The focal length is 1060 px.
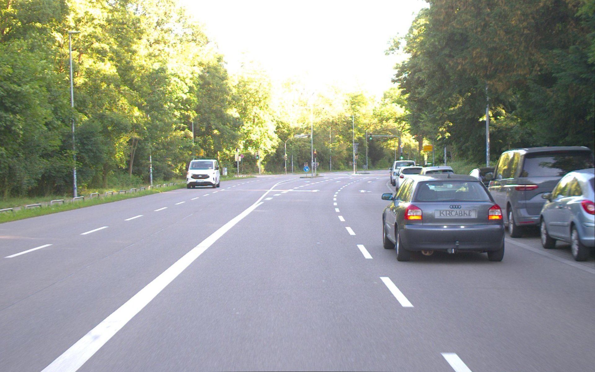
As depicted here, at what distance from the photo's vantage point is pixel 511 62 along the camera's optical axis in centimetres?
3392

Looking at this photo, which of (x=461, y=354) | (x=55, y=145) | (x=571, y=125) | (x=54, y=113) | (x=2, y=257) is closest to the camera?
(x=461, y=354)

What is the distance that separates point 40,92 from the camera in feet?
139

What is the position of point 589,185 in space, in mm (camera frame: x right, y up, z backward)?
(4715, -53, -17032)

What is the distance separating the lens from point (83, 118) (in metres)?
54.7

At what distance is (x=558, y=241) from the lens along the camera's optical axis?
1915 cm

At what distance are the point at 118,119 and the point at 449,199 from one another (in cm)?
4305

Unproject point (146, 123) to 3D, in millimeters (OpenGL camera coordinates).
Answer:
(-9070, 3576, -64725)

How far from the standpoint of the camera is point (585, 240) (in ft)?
55.5

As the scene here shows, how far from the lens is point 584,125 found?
3354 cm

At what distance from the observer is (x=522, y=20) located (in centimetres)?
3329

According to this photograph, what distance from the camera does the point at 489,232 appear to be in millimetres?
15843

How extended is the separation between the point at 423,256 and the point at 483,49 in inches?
819

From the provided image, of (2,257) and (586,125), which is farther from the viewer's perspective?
(586,125)

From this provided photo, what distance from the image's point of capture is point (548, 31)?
123 feet

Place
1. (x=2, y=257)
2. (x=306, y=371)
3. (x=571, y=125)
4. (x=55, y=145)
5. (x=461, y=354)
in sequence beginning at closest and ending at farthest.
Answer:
(x=306, y=371) → (x=461, y=354) → (x=2, y=257) → (x=571, y=125) → (x=55, y=145)

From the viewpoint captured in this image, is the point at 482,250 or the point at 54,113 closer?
the point at 482,250

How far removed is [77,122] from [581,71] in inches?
1275

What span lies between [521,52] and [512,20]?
1.11 metres

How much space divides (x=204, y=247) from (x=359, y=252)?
116 inches

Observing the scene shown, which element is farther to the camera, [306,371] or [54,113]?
[54,113]

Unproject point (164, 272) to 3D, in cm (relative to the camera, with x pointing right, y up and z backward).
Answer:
(-188, -129, -1518)

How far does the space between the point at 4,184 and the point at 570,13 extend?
2465cm
